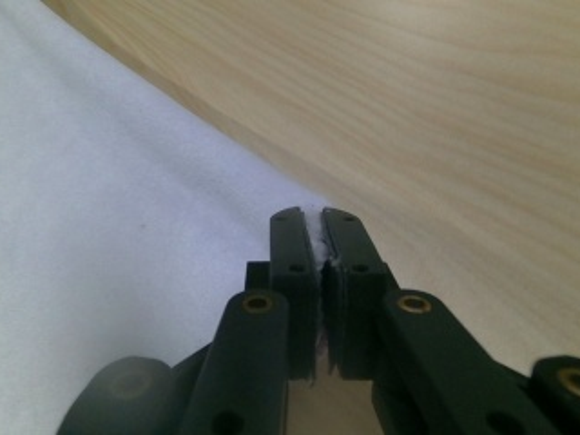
Please tell me whether pixel (13,408) or pixel (8,53) is farther from the camera.
A: pixel (8,53) B: pixel (13,408)
-> A: pixel (8,53)
Please tell me whether pixel (202,388) or pixel (336,20) is farther from the camera.
A: pixel (202,388) B: pixel (336,20)
-> B: pixel (336,20)
Please tell me whether pixel (354,176) or pixel (283,318) is farther from the camera.
A: pixel (354,176) B: pixel (283,318)
-> A: pixel (354,176)
At what distance from the camera does pixel (444,336) appear?
A: 0.117 m B: 0.061 m C: 0.224 m
-> B: 0.061 m
Next, the distance between pixel (336,20) and pixel (354,176).
A: 0.098 m B: 0.166 m
-> A: 0.098 m
